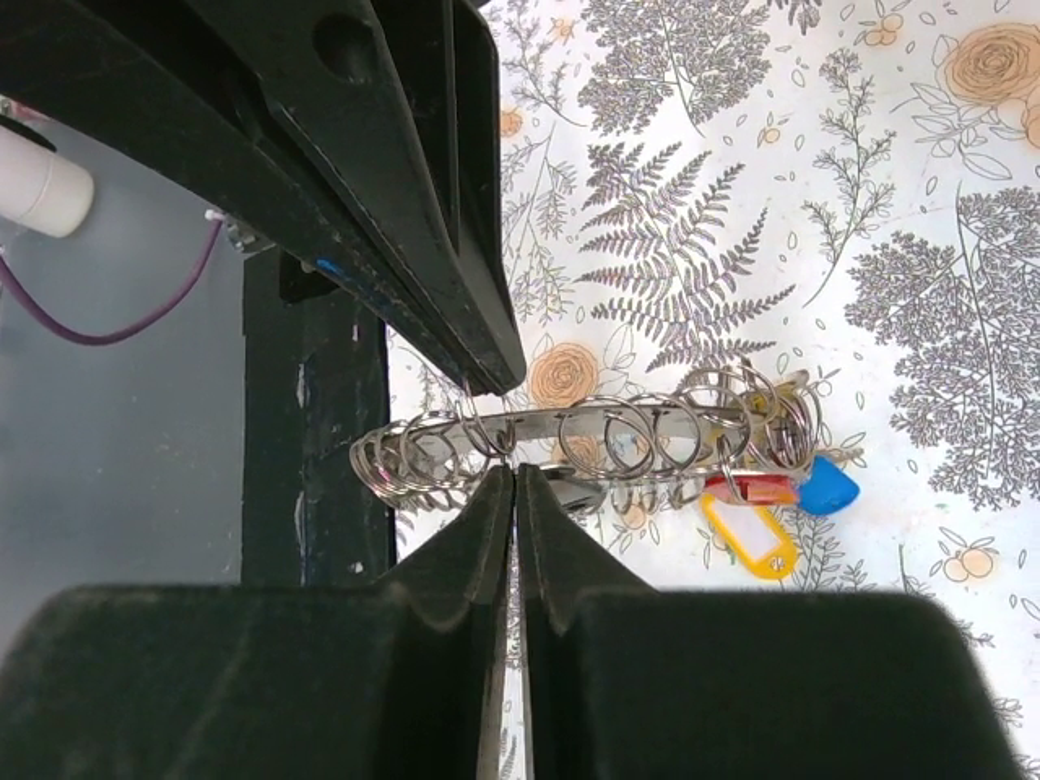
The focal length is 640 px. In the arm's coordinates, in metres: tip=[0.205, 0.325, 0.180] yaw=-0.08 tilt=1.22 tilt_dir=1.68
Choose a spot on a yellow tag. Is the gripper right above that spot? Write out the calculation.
Yellow tag: pixel (749, 528)
Spot straight below the gripper: (682, 535)
Offset right in the picture ≈ 0.029 m
Offset up in the picture ≈ 0.002 m
Picture right, in the arm's axes = (cos(yaw), sin(yaw)) = (cos(-0.08), sin(-0.08)) = (0.997, -0.080)
Picture up, in the arm's axes = (-sin(yaw), cos(yaw)) = (0.080, 0.997)
Move = offset right × picture right + offset up × picture up = 0.029 × (0.997, -0.080) + 0.002 × (0.080, 0.997) = (0.029, 0.000) m
Goal = tip + move = (0.205, 0.325) + (0.029, 0.000) = (0.234, 0.325) m
Length of the move = √(0.029² + 0.000²) = 0.029 m
Lined up (within 0.02 m)? 0.029 ≥ 0.02, so no
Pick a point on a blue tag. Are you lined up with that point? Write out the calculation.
Blue tag: pixel (829, 491)
Spot straight below the gripper: (682, 535)
Offset right in the picture ≈ 0.063 m
Offset up in the picture ≈ 0.014 m
Picture right, in the arm's axes = (cos(yaw), sin(yaw)) = (cos(-0.08), sin(-0.08)) = (0.997, -0.080)
Picture up, in the arm's axes = (-sin(yaw), cos(yaw)) = (0.080, 0.997)
Move = offset right × picture right + offset up × picture up = 0.063 × (0.997, -0.080) + 0.014 × (0.080, 0.997) = (0.064, 0.009) m
Goal = tip + move = (0.205, 0.325) + (0.064, 0.009) = (0.269, 0.334) m
Length of the move = √(0.064² + 0.009²) = 0.065 m
Lined up (within 0.02 m)? 0.065 ≥ 0.02, so no
